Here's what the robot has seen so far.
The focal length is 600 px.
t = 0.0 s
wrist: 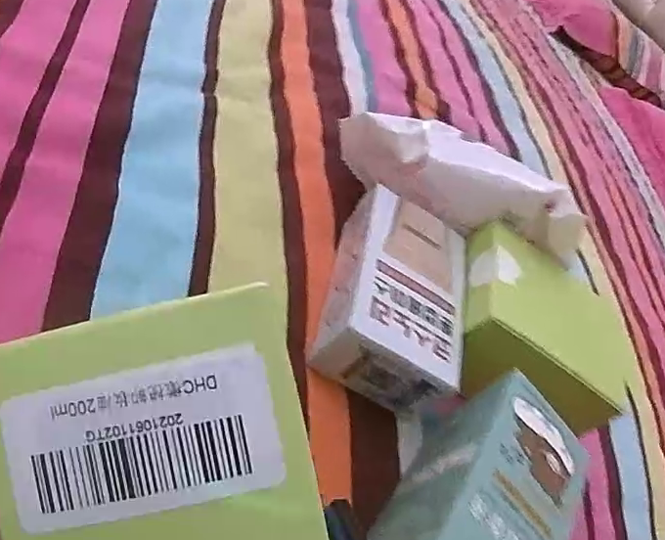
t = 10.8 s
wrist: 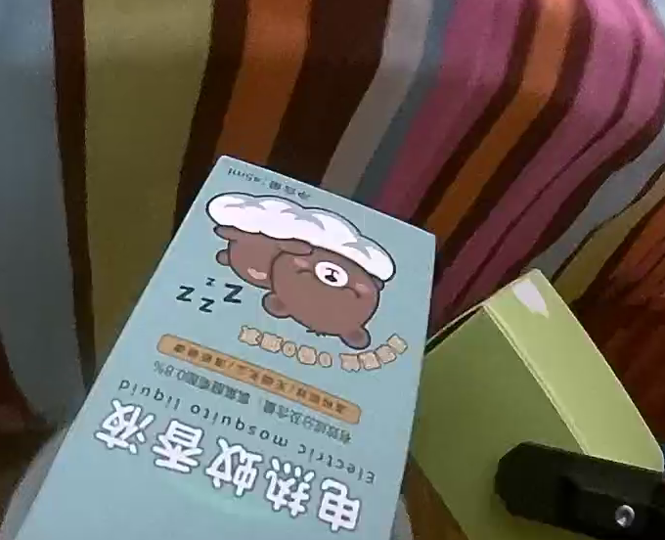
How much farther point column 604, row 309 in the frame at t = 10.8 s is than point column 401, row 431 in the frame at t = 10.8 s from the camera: 29.5 cm.
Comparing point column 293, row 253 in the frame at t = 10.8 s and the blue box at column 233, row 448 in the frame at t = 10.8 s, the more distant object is point column 293, row 253 in the frame at t = 10.8 s.
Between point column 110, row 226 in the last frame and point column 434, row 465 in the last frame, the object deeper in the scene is point column 110, row 226 in the last frame.
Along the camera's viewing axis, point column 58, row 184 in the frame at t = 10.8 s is 15.8 cm out.
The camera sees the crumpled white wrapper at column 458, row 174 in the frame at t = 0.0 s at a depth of 24.6 cm.
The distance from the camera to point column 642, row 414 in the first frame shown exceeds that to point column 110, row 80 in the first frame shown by 9.5 cm.
